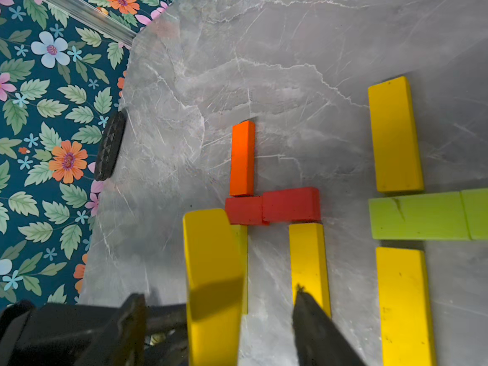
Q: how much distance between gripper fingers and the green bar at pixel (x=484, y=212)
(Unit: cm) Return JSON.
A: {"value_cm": 19.6}
